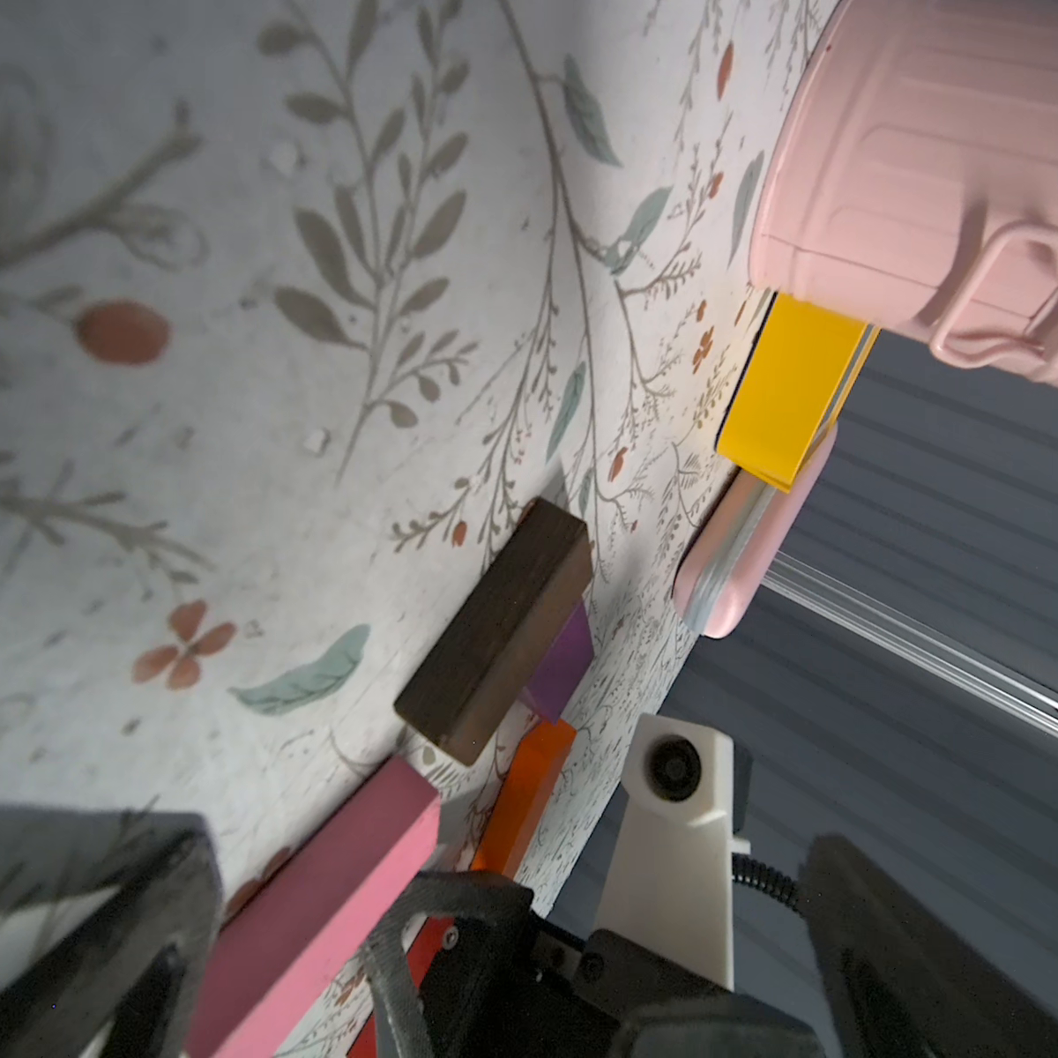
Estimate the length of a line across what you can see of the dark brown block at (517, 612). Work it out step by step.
Actual span ≈ 5.8 cm
Edges: (428, 739), (582, 521)
Apparent span = sqrt((582 - 428)^2 + (739 - 521)^2) = 267 px
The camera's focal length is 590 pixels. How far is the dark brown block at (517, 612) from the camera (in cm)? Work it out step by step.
Depth = focal length * actual span / apparent span = 590 * 5.8 / 267 = 12.8 cm
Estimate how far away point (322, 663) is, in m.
0.10
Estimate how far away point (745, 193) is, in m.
0.18
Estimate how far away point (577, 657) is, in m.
0.20
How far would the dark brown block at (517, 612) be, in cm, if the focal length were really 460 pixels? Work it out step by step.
Depth = focal length * actual span / apparent span = 460 * 5.8 / 267 = 10.0 cm
